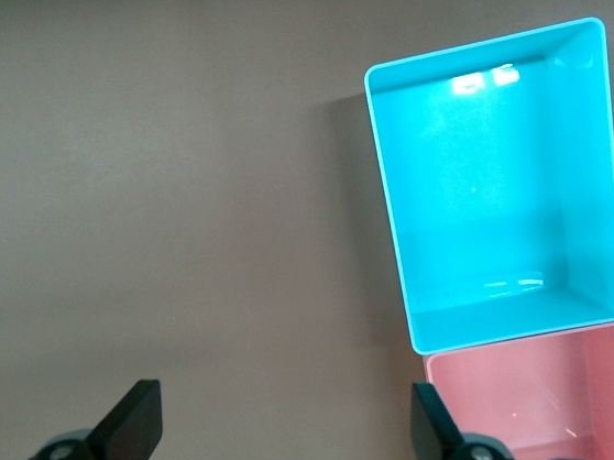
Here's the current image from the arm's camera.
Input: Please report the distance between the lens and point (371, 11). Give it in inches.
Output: Around 20.3 in.
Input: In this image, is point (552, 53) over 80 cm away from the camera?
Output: No.
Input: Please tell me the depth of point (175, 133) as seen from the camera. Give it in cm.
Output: Around 55.3 cm.
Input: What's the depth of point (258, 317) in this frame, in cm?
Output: Around 58.4 cm.
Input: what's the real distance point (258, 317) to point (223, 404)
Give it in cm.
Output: Around 14.2 cm.
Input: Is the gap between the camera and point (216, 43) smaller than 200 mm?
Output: No.
